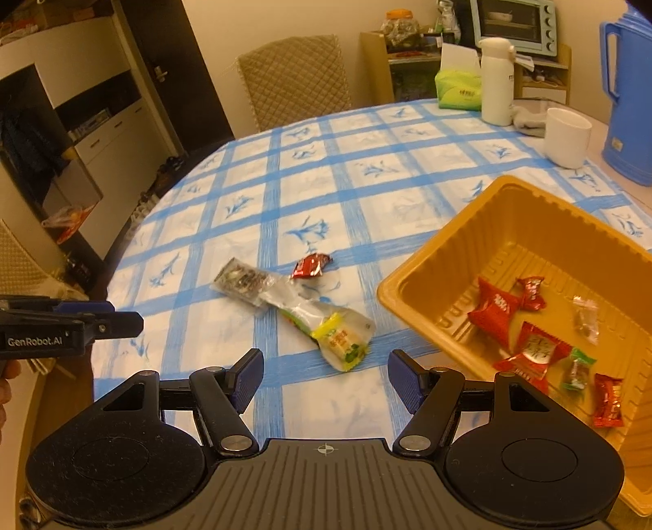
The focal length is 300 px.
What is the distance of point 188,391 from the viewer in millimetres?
81

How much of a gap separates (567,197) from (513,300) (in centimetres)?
23.5

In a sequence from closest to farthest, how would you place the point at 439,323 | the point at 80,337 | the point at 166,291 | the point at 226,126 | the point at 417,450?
the point at 417,450
the point at 80,337
the point at 439,323
the point at 166,291
the point at 226,126

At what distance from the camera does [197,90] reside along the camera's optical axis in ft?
7.849

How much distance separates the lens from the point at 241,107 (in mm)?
1290

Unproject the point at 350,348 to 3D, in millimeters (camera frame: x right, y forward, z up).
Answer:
(20, 242, -54)

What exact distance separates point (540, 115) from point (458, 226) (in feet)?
1.594

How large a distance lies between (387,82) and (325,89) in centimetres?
27.6

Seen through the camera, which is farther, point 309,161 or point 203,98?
point 203,98

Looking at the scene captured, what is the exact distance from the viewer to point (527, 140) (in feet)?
1.416

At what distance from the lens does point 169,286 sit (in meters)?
0.374

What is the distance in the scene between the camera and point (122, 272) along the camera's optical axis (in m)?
0.432

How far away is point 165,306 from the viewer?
35.0 cm

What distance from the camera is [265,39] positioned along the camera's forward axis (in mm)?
1033

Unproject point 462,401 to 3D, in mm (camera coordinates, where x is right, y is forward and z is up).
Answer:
(41, 79, -36)

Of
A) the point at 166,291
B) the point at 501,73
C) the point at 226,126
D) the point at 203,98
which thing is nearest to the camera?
the point at 166,291

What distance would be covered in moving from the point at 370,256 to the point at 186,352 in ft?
0.736

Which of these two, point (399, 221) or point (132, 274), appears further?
point (132, 274)

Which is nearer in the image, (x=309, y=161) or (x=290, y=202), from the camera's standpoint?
(x=290, y=202)

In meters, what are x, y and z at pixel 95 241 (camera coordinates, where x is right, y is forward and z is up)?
(-1.654, 1.720, 0.285)

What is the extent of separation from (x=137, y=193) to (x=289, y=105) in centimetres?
185.9

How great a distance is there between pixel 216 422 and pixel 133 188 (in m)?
2.792

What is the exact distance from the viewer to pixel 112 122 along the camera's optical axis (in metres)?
1.827
